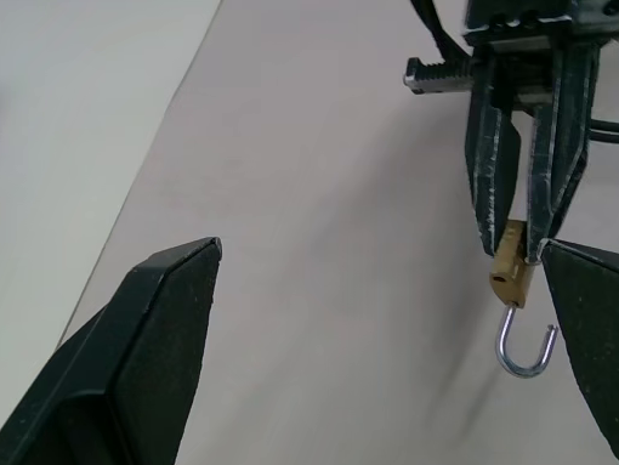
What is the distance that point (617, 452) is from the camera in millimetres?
74

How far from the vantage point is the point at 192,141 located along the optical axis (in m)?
0.363

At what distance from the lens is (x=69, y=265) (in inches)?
12.18

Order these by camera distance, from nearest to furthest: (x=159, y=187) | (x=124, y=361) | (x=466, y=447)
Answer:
(x=124, y=361)
(x=466, y=447)
(x=159, y=187)

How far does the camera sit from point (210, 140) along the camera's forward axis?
360mm

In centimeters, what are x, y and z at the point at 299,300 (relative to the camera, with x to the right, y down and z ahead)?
(-0.5, 3.6, 25.8)

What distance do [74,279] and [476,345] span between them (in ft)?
0.779

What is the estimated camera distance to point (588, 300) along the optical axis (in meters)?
0.083

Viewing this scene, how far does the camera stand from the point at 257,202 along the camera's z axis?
31.0cm

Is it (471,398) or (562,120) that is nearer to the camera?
(562,120)

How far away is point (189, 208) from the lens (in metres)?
0.320

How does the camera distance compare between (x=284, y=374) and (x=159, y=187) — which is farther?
(x=159, y=187)

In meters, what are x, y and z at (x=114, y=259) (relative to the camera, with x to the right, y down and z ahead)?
(-0.121, 0.017, 0.306)

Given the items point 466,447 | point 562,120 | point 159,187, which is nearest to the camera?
point 562,120

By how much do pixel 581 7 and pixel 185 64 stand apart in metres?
0.360

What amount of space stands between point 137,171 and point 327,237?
0.527 ft

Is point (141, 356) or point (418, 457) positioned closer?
point (141, 356)

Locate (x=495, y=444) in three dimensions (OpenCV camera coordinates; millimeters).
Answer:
(78, 89, 195)

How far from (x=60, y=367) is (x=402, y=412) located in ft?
0.585

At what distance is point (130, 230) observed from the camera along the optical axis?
318mm

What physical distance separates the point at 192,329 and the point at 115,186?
0.290 meters

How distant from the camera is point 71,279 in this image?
0.989ft

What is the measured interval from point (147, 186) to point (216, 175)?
50 millimetres
